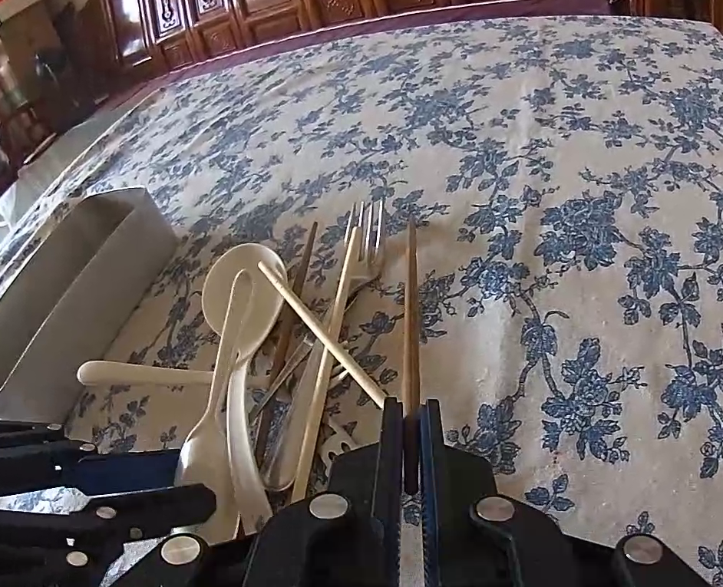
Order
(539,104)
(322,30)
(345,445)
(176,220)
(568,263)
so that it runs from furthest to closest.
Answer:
(322,30), (176,220), (539,104), (568,263), (345,445)

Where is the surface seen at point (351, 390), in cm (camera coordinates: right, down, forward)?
(-0.5, 4.6, 22.2)

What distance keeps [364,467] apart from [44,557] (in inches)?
4.45

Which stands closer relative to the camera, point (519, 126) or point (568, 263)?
point (568, 263)

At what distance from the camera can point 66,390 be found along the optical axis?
10.73 inches

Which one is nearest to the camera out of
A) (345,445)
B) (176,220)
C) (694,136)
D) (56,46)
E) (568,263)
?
(345,445)

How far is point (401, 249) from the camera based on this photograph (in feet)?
0.921

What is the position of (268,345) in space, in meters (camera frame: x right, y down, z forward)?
(-0.052, 0.029, 0.257)

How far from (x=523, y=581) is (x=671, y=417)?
0.144 m

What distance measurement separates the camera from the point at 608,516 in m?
0.144

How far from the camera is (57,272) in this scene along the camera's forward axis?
370 mm

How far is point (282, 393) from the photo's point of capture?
23.4 cm

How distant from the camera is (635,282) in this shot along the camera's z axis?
0.210 meters

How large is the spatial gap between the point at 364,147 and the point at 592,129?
0.185 meters

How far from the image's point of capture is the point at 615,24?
461mm

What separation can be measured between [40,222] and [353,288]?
0.575 m

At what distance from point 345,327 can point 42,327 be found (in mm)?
200

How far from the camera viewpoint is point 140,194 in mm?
357

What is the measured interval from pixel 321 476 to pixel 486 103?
333mm

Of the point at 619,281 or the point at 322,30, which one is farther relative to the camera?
the point at 322,30

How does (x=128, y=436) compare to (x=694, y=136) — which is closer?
(x=128, y=436)

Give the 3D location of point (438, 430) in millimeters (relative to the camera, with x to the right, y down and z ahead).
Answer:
(18, 32, 106)

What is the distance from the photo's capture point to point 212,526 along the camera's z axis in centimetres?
17.9
